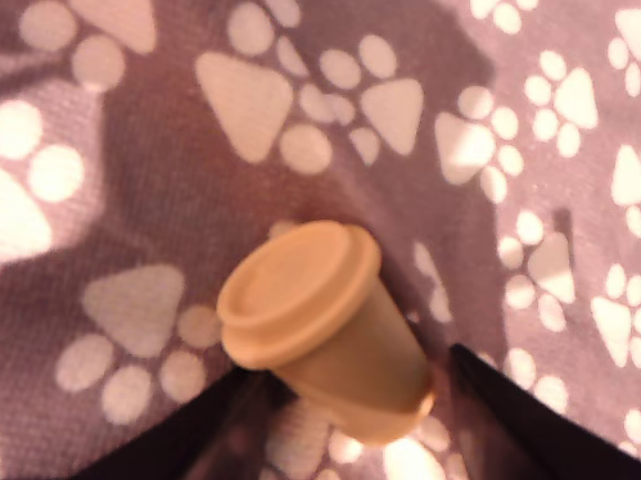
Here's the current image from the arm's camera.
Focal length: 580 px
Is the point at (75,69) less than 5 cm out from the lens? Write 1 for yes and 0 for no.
0

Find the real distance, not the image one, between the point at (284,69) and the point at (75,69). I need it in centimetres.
About 4.6 cm.

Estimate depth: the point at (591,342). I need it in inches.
About 7.0 in.

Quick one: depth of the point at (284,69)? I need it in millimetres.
About 138 mm.

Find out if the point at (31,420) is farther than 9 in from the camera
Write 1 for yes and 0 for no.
0

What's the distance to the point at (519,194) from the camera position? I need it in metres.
About 0.170 m.

